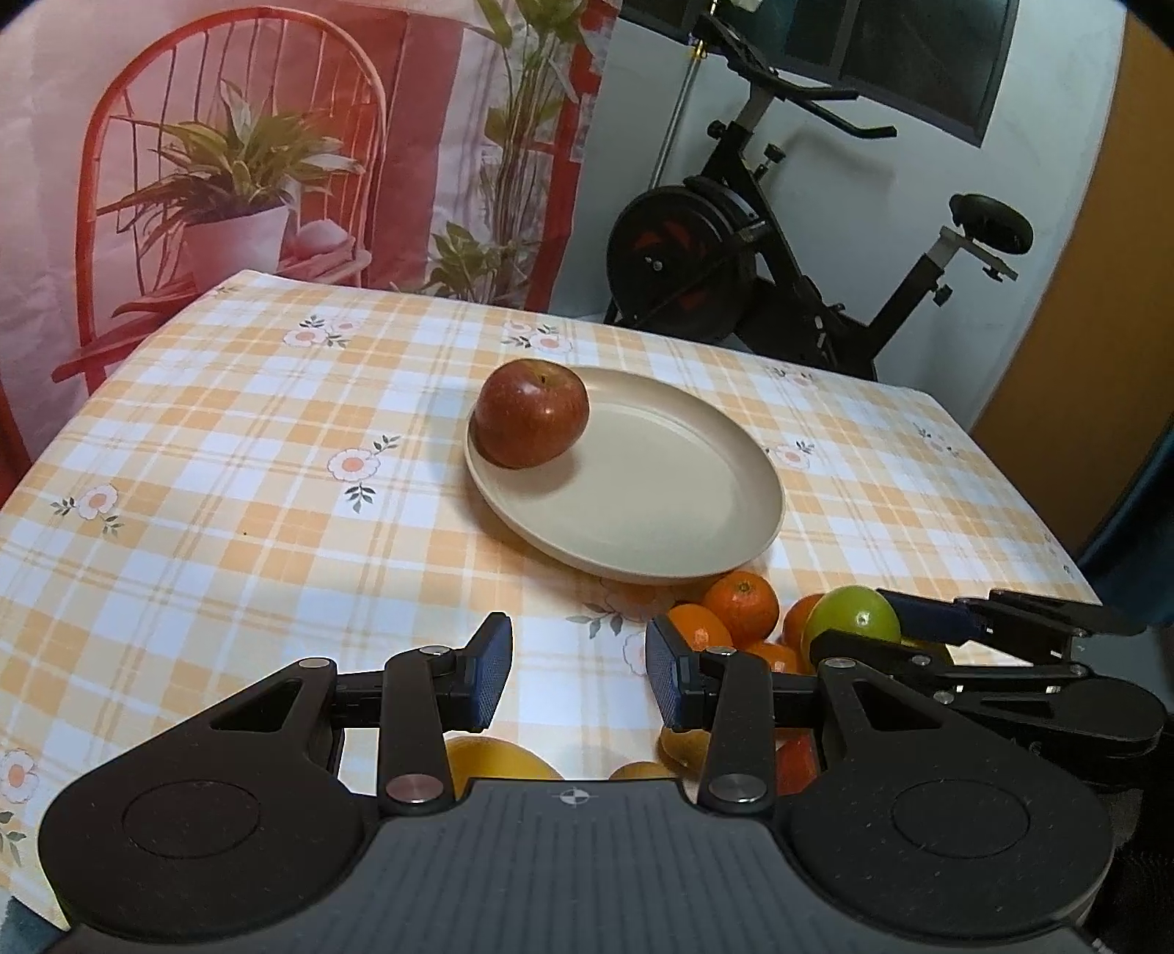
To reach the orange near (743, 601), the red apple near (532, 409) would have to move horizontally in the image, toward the right.
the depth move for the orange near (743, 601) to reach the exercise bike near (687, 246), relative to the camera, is farther
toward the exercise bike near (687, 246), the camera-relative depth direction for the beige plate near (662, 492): farther
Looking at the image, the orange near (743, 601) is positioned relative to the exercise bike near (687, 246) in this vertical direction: down.
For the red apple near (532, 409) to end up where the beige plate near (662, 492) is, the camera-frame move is 7.7 centimetres right, 4.4 centimetres down and 4.6 centimetres forward.
